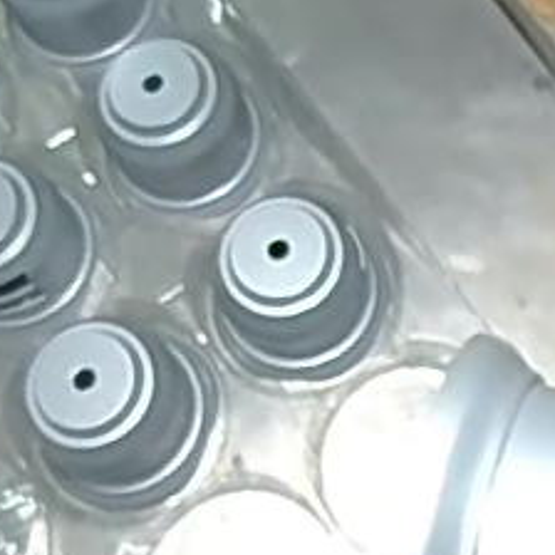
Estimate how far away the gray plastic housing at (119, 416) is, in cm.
67.9
